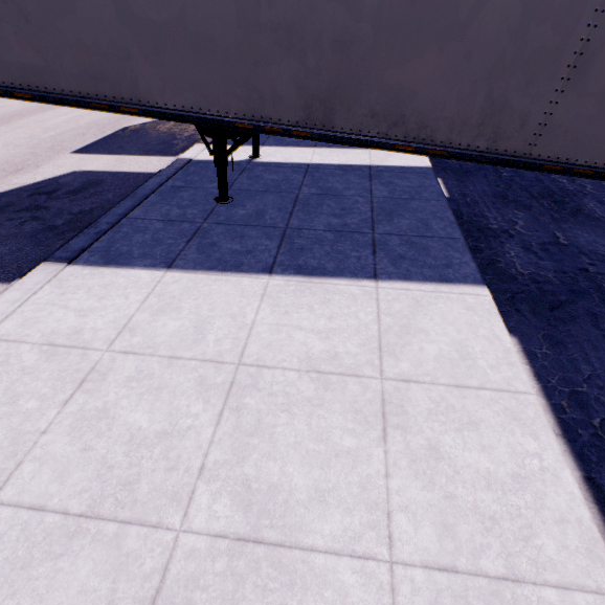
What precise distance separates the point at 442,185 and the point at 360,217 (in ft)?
11.2

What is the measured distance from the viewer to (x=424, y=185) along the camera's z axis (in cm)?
598

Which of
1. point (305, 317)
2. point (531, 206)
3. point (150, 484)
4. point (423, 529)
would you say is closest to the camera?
point (423, 529)

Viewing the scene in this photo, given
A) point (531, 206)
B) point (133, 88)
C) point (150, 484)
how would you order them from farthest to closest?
point (531, 206) → point (133, 88) → point (150, 484)

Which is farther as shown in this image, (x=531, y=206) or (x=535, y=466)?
(x=531, y=206)

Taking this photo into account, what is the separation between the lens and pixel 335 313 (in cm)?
347

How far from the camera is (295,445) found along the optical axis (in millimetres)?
2443

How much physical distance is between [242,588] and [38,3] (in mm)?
6206

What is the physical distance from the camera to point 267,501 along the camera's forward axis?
2.17 m

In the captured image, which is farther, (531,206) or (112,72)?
(531,206)

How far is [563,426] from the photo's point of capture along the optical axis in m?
3.08

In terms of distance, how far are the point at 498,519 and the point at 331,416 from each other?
1.21 meters

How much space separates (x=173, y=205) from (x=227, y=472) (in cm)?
443

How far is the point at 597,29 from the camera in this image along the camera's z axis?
3399 mm

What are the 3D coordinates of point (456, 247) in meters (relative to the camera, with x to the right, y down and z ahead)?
(2.06, -0.74, 4.41)

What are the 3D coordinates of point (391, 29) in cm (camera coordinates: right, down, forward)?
(100, -306, 364)

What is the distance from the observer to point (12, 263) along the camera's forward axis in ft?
15.4

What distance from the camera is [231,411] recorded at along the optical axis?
8.70ft

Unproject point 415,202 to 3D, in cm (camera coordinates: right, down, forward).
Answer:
(186, -166, 546)

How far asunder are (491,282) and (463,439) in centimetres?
300

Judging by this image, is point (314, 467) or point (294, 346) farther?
point (294, 346)

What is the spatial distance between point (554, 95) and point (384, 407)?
4.18 m

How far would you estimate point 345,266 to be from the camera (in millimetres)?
4106
